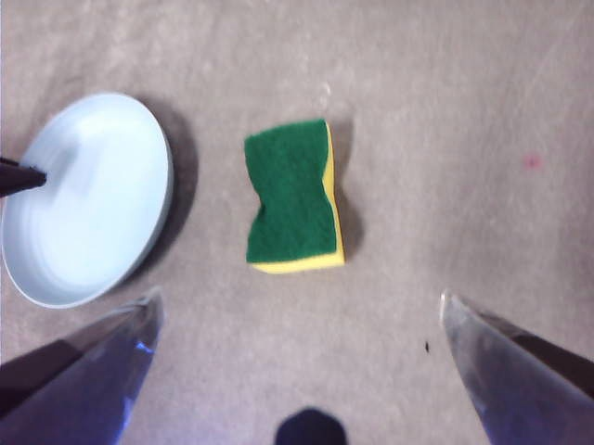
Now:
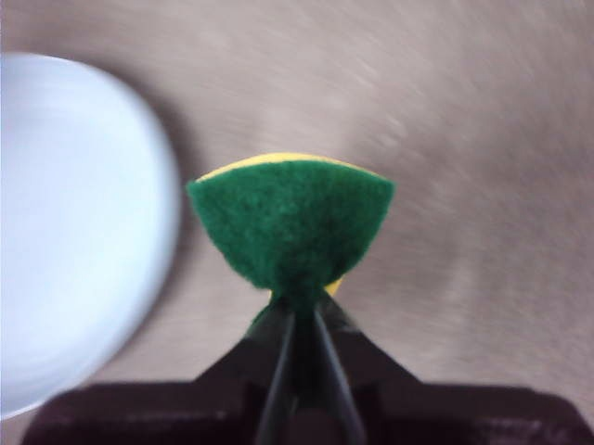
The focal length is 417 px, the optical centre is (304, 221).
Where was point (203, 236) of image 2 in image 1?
[213, 193]
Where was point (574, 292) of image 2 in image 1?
[468, 174]
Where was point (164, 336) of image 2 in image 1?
[194, 260]
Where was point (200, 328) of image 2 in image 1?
[215, 251]
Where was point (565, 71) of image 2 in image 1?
[448, 20]
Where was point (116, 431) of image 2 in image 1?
on the gripper
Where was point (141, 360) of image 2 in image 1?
[181, 277]
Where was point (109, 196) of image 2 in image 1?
[156, 178]
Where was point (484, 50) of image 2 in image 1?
[387, 23]
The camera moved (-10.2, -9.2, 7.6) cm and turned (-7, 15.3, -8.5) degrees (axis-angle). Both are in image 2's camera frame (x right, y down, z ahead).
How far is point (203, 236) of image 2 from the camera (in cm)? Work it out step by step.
Same point in image 1: (213, 193)
Lens distortion: small
Corrected for the turn = (213, 193) rotated by (7, -15.3, 8.5) degrees = (93, 112)
Shift in y = 112 − 236 = -124 px
Pixels from centre = 112 − 221 = -109 px
Depth = (focal length × move down − pixels from centre × move ahead) ÷ shift = (417 × (-9.2) − (-109) × 7.6) ÷ (-124) = (-3836.4 − (-828.4)) ÷ (-124) = -3008 ÷ (-124) = 24.3 cm
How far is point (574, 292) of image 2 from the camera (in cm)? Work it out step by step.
Same point in image 1: (468, 174)
Lens distortion: small
Corrected for the turn = (468, 174) rotated by (7, -15.3, 8.5) degrees = (359, 142)
Shift in x = 359 − 574 = -215 px
Pixels from centre = 359 − 304 = 55 px
Depth = (focal length × move right − pixels from centre × move ahead) ÷ shift = (417 × (-10.2) − 55 × 7.6) ÷ (-215) = (-4253.4 − 418) ÷ (-215) = -4671.4 ÷ (-215) = 21.7 cm
